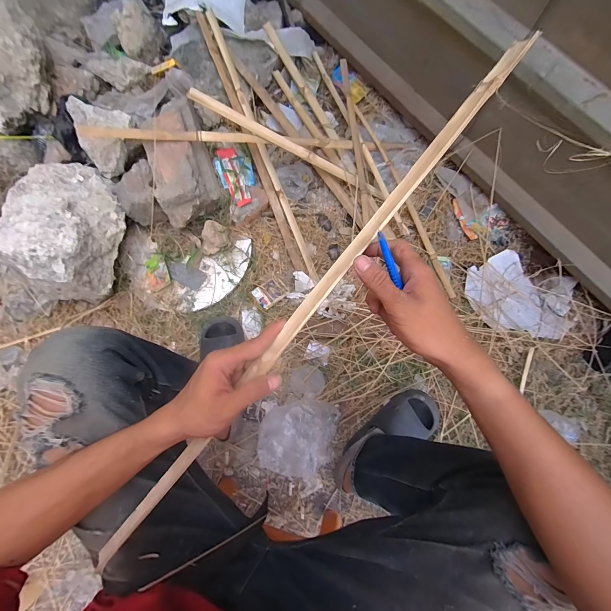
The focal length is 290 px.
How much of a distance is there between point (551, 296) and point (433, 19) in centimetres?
78.1

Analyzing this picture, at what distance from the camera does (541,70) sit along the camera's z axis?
576 mm

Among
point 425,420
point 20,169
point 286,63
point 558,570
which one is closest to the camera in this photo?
point 558,570

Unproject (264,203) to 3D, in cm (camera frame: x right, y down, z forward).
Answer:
(-12.3, -30.4, 86.3)

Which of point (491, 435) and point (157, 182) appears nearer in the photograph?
point (491, 435)

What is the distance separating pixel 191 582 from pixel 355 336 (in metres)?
0.56

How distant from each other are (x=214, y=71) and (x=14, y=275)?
0.83 m

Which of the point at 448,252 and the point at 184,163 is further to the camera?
the point at 448,252

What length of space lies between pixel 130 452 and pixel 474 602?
37.7 centimetres

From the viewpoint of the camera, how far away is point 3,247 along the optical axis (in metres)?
0.64

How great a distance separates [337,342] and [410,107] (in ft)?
2.48

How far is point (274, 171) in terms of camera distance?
882mm

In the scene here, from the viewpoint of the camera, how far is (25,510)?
28.1 centimetres

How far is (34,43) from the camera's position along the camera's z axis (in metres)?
0.75

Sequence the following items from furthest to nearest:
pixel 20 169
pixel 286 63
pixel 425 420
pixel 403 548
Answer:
pixel 286 63 > pixel 20 169 > pixel 425 420 > pixel 403 548

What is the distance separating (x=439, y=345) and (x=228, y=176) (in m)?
0.84

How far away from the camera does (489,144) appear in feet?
2.47

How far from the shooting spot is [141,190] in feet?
2.50

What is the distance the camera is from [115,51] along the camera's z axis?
0.93 meters

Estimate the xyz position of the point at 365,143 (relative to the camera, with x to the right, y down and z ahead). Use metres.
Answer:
(0.184, -0.497, 0.886)

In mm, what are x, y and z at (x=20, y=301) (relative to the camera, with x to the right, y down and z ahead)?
(-759, -12, 769)

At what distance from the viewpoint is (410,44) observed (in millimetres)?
781

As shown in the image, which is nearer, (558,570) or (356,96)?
(558,570)
